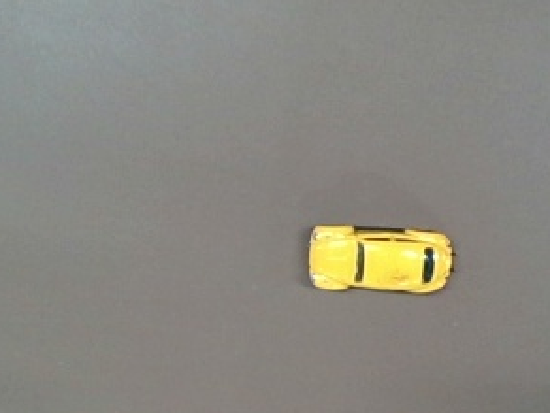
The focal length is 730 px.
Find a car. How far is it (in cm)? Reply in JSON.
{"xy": [381, 257], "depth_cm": 52.4}
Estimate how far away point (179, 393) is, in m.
0.590
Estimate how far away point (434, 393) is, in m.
0.580
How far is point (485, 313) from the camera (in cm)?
56.5
